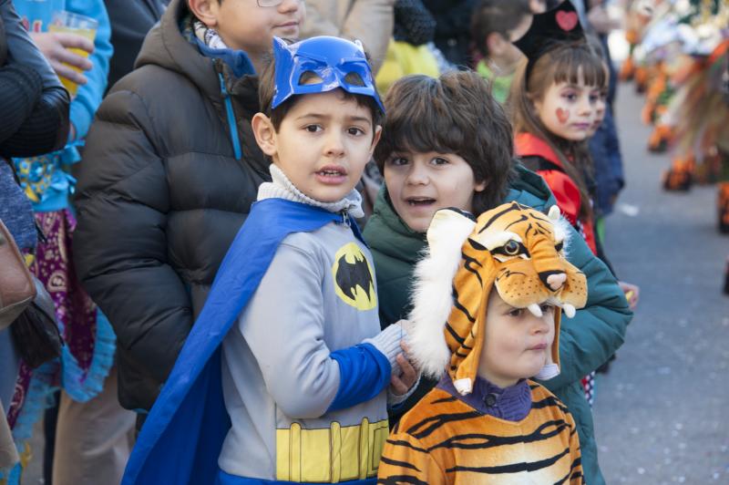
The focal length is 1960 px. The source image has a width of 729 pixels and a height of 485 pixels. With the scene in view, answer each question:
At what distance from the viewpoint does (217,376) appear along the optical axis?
15.7ft

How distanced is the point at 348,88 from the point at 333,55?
0.31 feet

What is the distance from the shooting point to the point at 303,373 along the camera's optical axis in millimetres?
4335

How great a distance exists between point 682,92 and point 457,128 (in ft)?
39.3

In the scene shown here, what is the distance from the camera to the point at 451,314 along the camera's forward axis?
14.4ft

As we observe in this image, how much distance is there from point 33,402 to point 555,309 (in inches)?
103

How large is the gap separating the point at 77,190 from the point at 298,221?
4.69 feet

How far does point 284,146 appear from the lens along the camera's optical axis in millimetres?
4734

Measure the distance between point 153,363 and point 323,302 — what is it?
50.2 inches

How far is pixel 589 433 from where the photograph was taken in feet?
18.6

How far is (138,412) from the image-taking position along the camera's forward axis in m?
6.20

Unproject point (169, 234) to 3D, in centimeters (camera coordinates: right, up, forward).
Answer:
(-57, 2, 575)

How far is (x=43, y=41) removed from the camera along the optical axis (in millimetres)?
6348

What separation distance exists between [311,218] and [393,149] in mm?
845

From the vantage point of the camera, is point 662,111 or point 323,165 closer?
point 323,165

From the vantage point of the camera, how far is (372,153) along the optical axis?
16.5 feet

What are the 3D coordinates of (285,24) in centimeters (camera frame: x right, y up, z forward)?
(-24, 67, 603)

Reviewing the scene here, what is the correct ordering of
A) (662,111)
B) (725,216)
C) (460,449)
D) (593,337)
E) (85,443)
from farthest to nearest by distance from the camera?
(662,111), (725,216), (85,443), (593,337), (460,449)

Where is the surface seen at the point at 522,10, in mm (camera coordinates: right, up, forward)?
(851, 1249, 10568)

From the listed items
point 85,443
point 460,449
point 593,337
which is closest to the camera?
point 460,449

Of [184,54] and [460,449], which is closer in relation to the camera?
[460,449]

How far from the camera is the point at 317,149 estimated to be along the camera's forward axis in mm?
4680

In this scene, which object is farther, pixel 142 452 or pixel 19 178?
pixel 19 178
